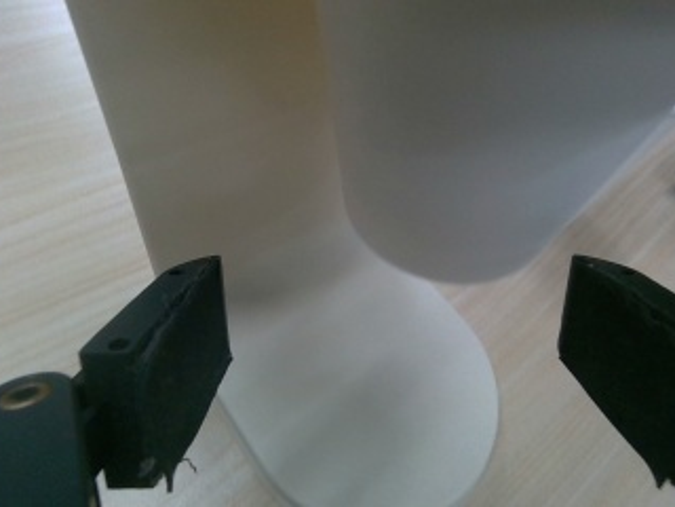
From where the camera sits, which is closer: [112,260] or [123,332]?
[123,332]

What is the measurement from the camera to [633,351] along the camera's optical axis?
0.073 meters

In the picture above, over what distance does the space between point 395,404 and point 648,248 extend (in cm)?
18.6

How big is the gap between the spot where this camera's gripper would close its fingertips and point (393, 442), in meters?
0.082

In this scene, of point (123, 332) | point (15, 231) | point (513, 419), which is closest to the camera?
point (123, 332)

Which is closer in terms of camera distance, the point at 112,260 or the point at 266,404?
the point at 266,404

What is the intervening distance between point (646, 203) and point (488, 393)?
185mm

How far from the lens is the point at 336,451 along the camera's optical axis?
162 mm

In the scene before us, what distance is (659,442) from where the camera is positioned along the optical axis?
6.7 centimetres

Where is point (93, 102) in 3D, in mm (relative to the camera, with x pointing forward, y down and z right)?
(261, -86, -138)

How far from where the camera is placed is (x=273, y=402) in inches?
6.60

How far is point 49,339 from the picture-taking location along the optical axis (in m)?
0.181

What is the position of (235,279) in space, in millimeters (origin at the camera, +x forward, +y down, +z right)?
(186, 11, -41)

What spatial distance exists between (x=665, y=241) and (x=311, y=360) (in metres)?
0.223

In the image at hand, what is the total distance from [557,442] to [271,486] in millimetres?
115

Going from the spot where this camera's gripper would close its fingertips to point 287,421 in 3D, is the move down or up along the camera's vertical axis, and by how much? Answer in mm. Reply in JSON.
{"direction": "down", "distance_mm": 53}

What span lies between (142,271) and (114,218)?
0.111 feet

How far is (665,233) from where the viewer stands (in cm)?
26.5

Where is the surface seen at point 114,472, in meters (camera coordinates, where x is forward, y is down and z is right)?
(0.067, 0.032, -0.033)

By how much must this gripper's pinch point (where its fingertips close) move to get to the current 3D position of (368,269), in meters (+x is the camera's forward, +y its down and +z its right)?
(0.093, 0.000, 0.002)

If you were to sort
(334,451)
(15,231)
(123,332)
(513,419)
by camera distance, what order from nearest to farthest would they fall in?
(123,332) → (334,451) → (513,419) → (15,231)

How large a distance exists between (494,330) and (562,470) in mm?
61

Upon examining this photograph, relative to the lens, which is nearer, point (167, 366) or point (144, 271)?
point (167, 366)

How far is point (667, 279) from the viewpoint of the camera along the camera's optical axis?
0.243 meters

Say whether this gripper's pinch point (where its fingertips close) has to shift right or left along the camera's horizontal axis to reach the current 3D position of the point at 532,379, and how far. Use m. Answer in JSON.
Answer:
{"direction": "right", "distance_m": 0.073}

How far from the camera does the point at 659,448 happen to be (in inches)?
2.65

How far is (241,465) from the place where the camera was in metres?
0.164
